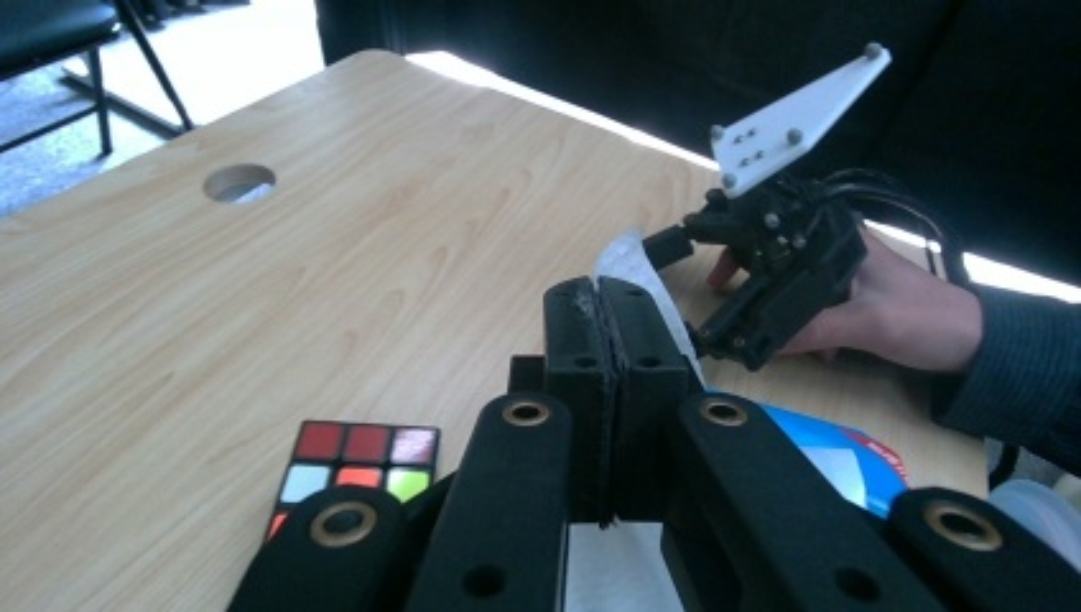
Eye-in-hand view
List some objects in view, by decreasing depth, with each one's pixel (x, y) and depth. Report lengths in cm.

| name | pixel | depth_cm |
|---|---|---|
| rubik's cube | [399, 460] | 21.4 |
| blue plastic package | [865, 473] | 20.5 |

